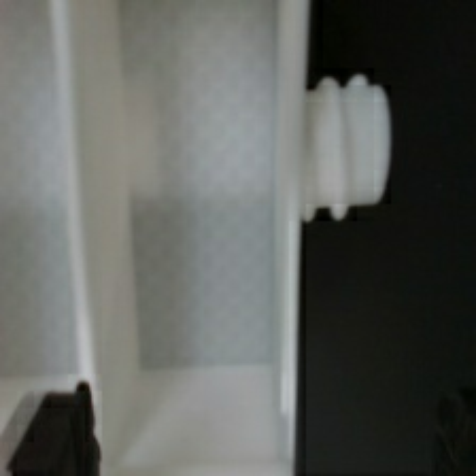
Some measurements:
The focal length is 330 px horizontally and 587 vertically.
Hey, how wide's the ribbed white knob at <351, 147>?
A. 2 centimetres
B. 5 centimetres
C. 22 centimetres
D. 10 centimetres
A
